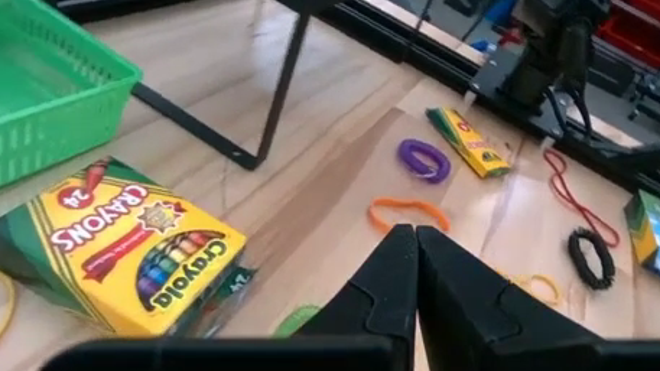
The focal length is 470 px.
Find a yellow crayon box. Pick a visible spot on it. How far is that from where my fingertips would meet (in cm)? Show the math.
Where the fingertips would meet: pixel (416, 250), depth ≈ 11.0 cm
Yellow crayon box: pixel (451, 126), depth ≈ 48.5 cm
Forward = object depth - fingertip depth = 48.5 - 11.0 = 37.5 cm
Right of the fingertips ≈ 7.0 cm
Down from the fingertips ≈ -6.3 cm
Straight-line distance = √(forward² + right² + down²) = √(37.5² + 7.0² + (-6.3)²) = 38.7 cm
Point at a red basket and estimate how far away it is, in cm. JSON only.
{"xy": [631, 35], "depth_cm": 358.7}
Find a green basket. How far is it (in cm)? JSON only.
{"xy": [20, 85], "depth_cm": 31.5}
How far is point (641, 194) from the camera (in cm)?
49.9
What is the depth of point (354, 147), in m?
0.41
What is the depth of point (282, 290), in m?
0.27
